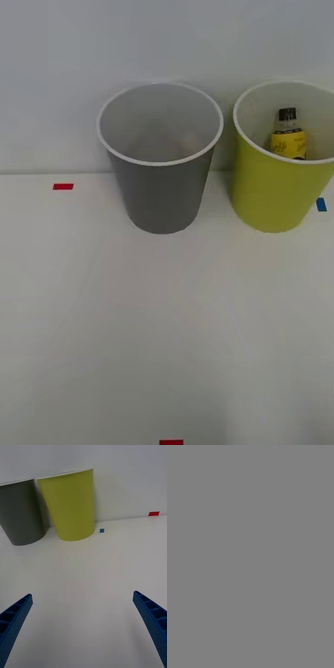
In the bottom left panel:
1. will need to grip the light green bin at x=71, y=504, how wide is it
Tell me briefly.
Close to 17.1 cm.
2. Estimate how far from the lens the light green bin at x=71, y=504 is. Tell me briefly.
44.7 cm, roughly.
